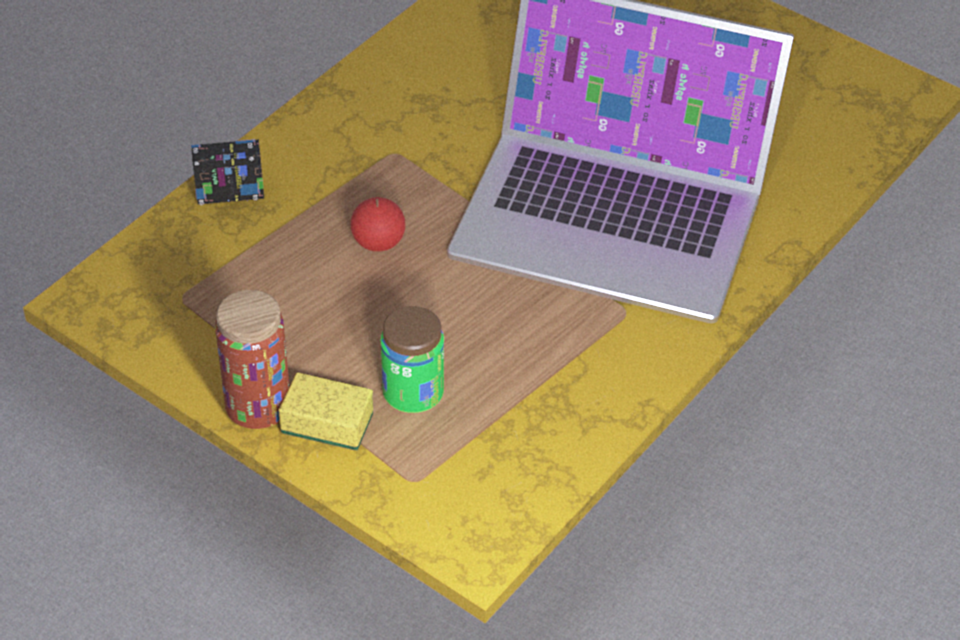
For the sponge at <326, 411> versus the surface at <813, 289>, the deeper object is the surface at <813, 289>.
The jar at <412, 359> is at a depth of 6.8 ft.
From the lens, the surface at <685, 92> is about 7.7 ft away.
The depth of the surface at <256, 137> is 8.0 ft.
In this image, the depth of the surface at <390, 27> is roughly 8.5 ft.
The photo places the surface at <732, 249> at a depth of 7.6 ft.
